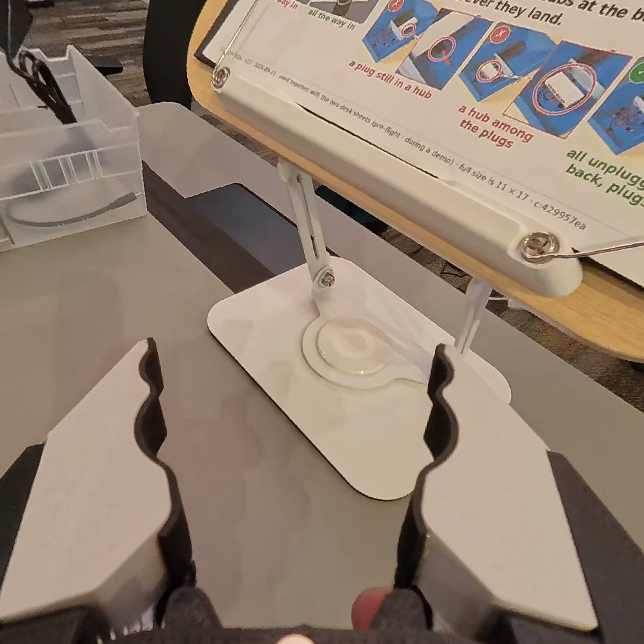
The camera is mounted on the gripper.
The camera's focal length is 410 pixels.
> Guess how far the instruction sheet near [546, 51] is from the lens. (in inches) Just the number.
7.2
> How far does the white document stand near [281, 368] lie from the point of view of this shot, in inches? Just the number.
12.7
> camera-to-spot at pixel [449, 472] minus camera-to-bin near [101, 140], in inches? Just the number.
-12.0
